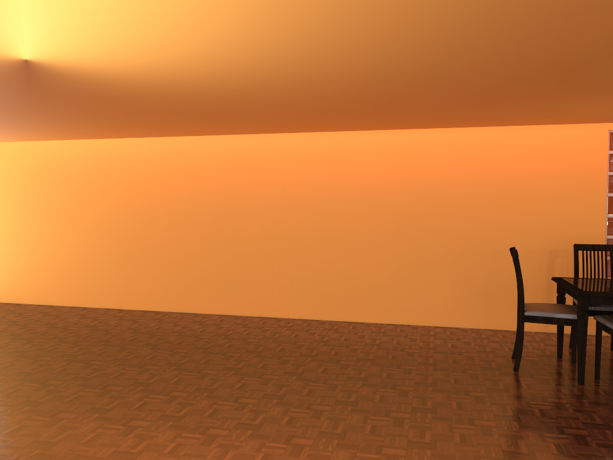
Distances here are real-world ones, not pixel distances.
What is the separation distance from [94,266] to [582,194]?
187 inches

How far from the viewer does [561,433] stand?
8.34ft

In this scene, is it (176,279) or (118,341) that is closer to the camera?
(118,341)

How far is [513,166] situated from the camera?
15.0 feet

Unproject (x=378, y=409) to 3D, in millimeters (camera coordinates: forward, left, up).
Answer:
(2835, -382, -961)

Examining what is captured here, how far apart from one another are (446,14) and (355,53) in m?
0.51

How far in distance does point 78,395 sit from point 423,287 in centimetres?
298

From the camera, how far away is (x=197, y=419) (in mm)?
2704

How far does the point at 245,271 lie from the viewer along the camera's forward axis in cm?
521

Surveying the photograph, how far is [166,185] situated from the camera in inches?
211

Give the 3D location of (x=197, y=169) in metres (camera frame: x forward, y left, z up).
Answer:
(5.28, 1.08, 0.60)

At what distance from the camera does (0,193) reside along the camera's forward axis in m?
5.85

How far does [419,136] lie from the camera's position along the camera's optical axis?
4751mm

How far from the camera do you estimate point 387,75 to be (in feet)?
8.35

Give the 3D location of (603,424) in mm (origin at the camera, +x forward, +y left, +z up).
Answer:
(2647, -1479, -972)

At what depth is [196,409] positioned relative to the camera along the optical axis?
2830 mm

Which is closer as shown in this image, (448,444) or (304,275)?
(448,444)

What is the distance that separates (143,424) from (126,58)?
5.71ft

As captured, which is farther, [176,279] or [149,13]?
[176,279]

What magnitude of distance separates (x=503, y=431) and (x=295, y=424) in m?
1.01

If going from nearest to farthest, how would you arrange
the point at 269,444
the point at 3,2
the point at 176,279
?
the point at 3,2 → the point at 269,444 → the point at 176,279

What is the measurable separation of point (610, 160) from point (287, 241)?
9.43 ft

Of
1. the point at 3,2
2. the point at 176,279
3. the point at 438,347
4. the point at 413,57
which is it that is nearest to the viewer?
the point at 3,2
